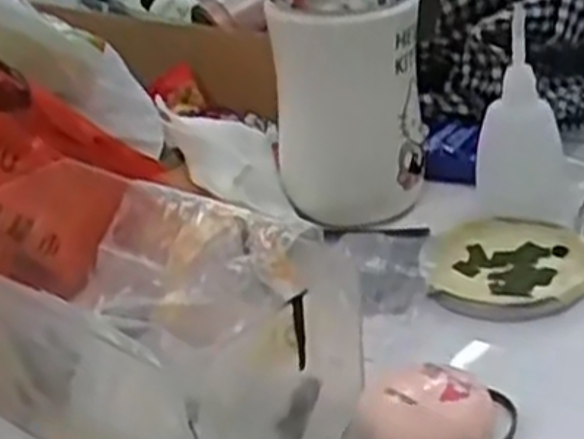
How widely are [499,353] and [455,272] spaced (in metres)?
0.077

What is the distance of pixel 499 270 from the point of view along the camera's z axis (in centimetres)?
47.9

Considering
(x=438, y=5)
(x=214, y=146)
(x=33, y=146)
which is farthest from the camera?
(x=438, y=5)

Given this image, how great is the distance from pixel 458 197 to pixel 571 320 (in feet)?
0.448

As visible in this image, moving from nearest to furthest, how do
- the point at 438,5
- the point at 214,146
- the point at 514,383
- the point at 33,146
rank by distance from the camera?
1. the point at 514,383
2. the point at 33,146
3. the point at 214,146
4. the point at 438,5

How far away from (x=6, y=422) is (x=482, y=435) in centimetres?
18.9

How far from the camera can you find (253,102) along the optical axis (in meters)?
0.629

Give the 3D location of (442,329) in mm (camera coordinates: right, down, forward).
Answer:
(65, 48, 437)

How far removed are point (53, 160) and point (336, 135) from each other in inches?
5.50

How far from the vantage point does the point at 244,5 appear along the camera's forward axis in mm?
627

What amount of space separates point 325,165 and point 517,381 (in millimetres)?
177

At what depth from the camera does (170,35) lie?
640 millimetres

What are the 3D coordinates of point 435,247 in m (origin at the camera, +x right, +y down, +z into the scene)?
(0.070, 0.014, 0.499)

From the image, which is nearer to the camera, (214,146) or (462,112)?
(214,146)

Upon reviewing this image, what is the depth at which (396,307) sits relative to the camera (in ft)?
1.476

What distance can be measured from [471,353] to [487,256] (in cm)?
9.5

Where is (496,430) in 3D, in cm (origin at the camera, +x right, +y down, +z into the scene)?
(7.4, 7.7, 36.6)

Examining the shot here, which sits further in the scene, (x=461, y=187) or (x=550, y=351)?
(x=461, y=187)

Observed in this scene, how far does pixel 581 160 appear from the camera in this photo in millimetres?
545

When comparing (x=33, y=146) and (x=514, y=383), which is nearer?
(x=514, y=383)

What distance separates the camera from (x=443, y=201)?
21.96 inches

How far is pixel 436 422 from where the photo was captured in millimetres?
357

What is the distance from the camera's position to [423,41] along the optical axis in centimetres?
64.2
